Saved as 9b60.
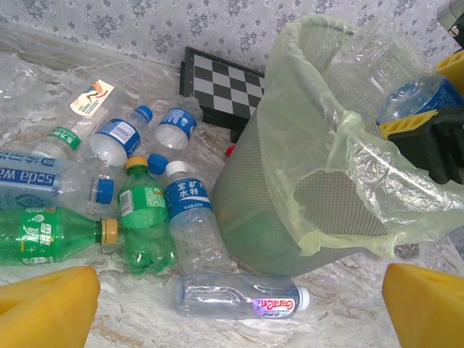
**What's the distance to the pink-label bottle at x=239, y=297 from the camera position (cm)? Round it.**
34

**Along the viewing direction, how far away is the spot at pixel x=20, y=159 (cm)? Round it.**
32

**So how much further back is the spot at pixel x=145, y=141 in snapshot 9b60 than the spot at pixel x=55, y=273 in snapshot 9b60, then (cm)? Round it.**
36

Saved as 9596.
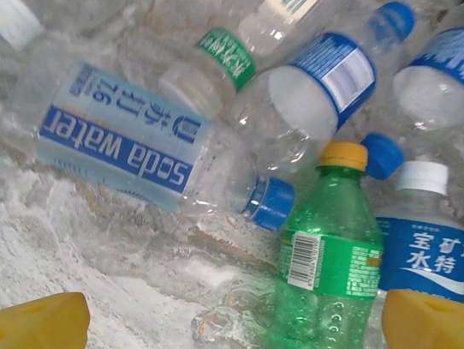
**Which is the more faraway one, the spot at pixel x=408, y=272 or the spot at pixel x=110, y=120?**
spot at pixel x=408, y=272

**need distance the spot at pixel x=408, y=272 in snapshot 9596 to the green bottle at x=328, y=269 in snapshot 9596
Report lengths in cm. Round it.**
6

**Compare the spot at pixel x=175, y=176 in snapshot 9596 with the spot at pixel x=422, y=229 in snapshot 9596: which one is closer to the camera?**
spot at pixel x=175, y=176 in snapshot 9596

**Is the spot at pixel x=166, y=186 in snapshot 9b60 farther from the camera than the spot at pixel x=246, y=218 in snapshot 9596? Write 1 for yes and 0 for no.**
1

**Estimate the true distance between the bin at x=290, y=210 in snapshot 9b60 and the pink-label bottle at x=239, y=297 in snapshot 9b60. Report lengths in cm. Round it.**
14

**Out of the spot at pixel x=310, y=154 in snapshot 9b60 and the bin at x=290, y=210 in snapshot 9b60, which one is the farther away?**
bin at x=290, y=210 in snapshot 9b60

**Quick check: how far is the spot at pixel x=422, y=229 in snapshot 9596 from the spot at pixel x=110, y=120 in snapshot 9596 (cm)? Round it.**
19

